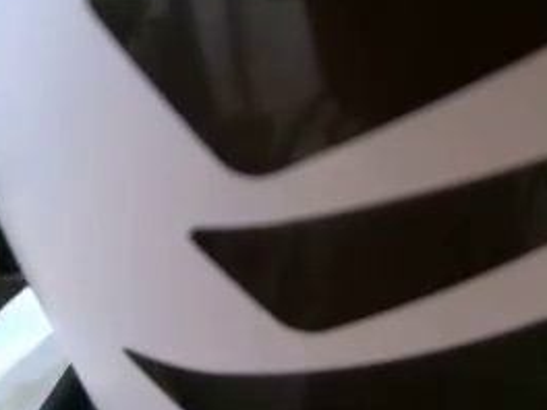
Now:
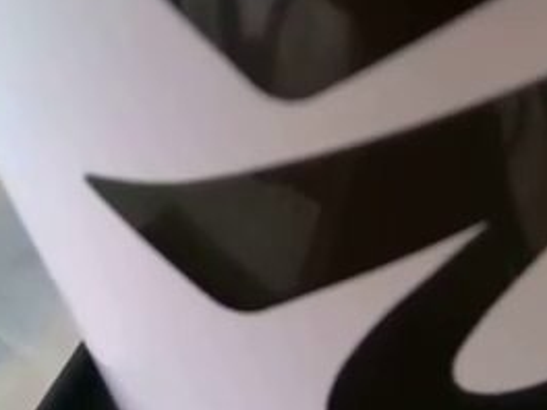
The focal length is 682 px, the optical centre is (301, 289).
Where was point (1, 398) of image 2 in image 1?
out of view
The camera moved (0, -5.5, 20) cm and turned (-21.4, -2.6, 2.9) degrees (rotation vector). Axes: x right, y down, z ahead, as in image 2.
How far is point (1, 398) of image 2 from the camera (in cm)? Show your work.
Same point in image 1: out of view, so can't triangulate
Estimated depth ≈ 16.6 cm
